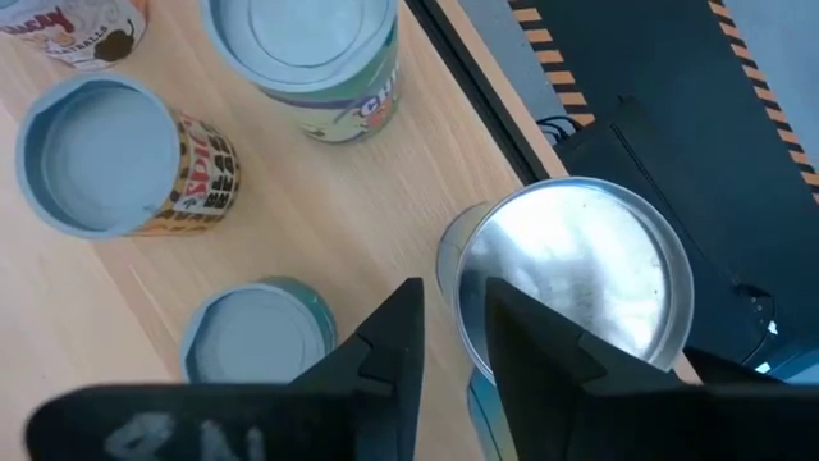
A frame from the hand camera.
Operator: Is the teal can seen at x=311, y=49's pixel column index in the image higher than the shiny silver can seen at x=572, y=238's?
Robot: No.
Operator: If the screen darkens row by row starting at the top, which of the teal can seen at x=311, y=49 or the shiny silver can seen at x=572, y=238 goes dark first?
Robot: The teal can.
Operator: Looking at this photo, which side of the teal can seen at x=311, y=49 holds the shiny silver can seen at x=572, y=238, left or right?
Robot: Right.
